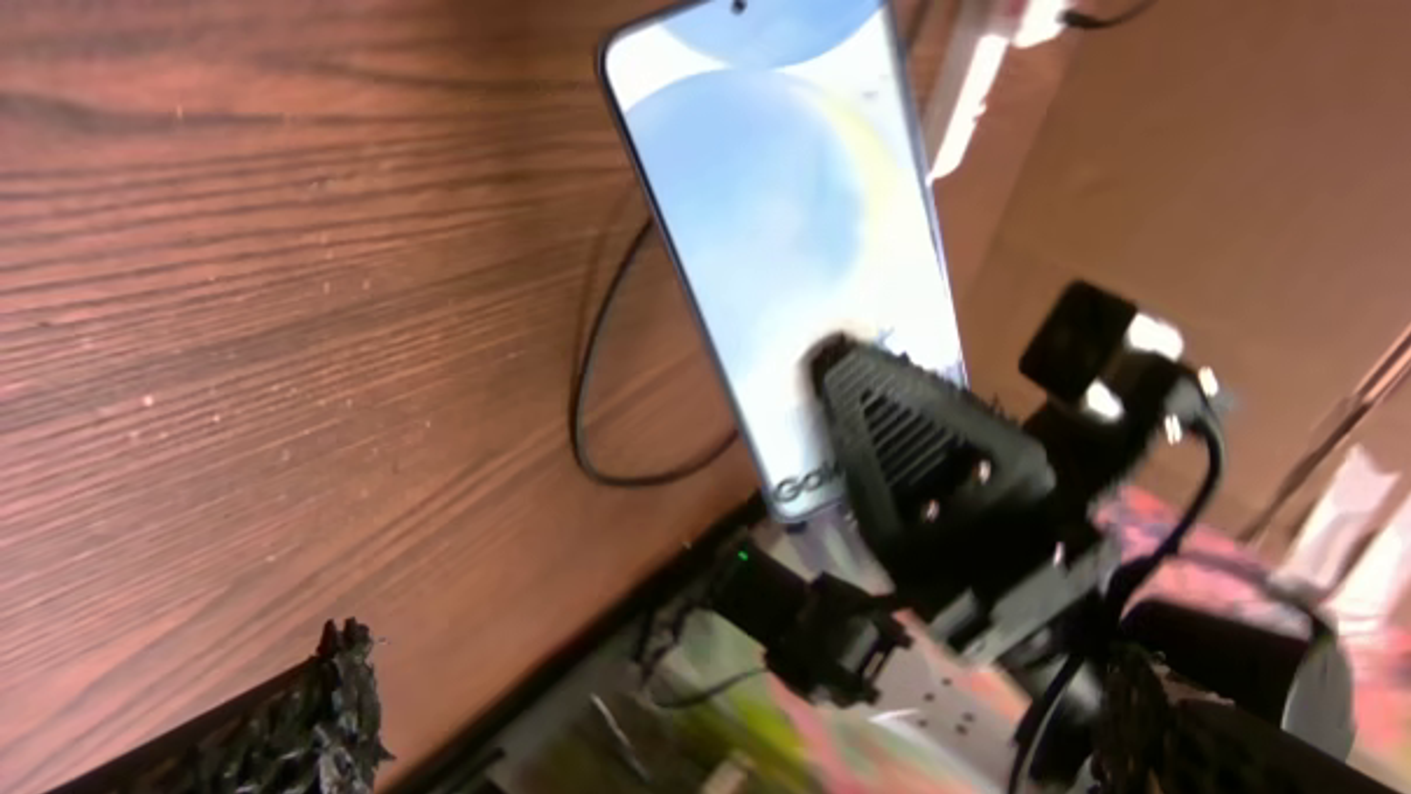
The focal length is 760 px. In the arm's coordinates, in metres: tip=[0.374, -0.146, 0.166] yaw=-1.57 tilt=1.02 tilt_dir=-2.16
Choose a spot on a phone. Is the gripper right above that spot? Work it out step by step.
Phone: at (755, 85)
Spot straight below the gripper: (56, 159)
Error right in the image ≈ 0.123 m
Error up in the image ≈ -0.008 m, after correcting for the viewing angle (in raw pixels, the point is above the landing spot)
Image right, in the arm's axes = (cos(yaw), sin(yaw)) = (cos(-1.57), sin(-1.57)) = (0.001, -1.000)
Image up, in the arm's axes = (-sin(yaw), cos(yaw)) = (1.000, 0.001)
Move = error right × image right + error up × image up = 0.123 × (0.001, -1.000) + (-0.008) × (1.000, 0.001) = (-0.008, -0.123) m
Target = tip + move = (0.374, -0.146) + (-0.008, -0.123) = (0.366, -0.269) m
Length of the move = √((-0.008)² + (-0.123)²) = 0.123 m
Lined up (within 0.02 m)? 0.123 ≥ 0.02, so no
